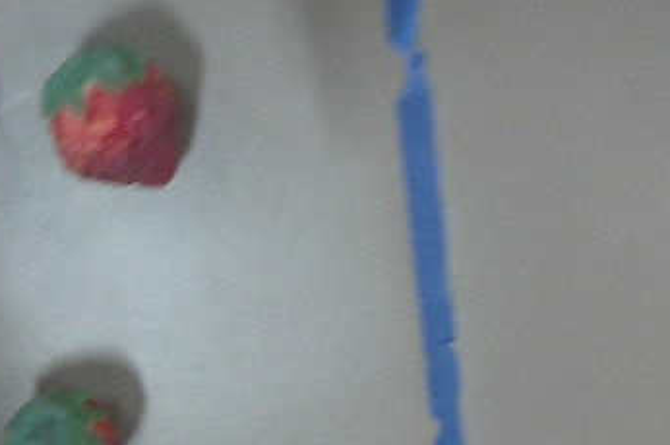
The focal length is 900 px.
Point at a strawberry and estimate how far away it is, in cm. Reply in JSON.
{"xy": [109, 103], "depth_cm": 21.0}
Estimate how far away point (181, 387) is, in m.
0.261
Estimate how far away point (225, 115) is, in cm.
23.8
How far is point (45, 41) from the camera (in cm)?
23.3
